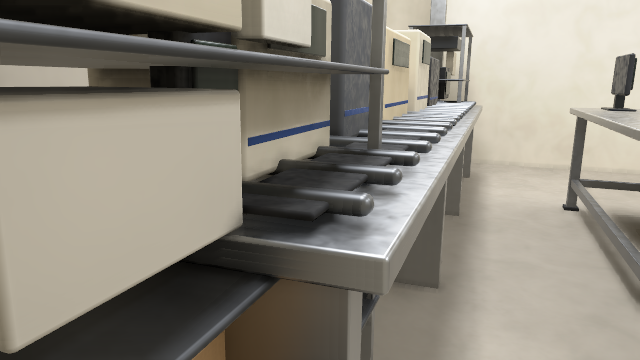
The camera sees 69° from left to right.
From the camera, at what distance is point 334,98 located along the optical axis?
63.12 inches

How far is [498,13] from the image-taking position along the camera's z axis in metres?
5.623

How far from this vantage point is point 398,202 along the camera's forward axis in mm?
926

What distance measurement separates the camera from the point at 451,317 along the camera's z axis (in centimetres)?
206.0

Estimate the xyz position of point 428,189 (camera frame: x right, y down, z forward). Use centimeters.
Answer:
(24.3, 2.1, 104.6)

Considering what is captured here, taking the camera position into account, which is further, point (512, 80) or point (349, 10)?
point (512, 80)

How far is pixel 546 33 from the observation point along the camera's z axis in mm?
5488

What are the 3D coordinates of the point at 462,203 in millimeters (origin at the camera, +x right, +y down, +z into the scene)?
(1227, 202, 4014)

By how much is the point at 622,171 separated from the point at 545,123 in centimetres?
102.2

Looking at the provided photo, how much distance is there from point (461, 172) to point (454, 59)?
2105 millimetres

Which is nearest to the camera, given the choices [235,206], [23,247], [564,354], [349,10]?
[23,247]

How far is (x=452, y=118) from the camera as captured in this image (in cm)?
246.4

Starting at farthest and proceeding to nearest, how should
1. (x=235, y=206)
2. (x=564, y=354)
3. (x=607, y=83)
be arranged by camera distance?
(x=607, y=83), (x=564, y=354), (x=235, y=206)

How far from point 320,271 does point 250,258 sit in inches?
4.48

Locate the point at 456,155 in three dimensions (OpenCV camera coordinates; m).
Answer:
(0.508, -0.091, 1.736)

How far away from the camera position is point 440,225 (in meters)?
2.277

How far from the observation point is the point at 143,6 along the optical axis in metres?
0.542

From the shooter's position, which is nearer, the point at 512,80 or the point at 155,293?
the point at 155,293

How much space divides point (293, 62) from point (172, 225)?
303mm

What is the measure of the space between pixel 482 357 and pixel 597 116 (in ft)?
5.975

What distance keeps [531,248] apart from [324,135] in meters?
2.111

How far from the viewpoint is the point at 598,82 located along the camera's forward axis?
5400 mm

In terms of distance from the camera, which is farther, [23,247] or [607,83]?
[607,83]
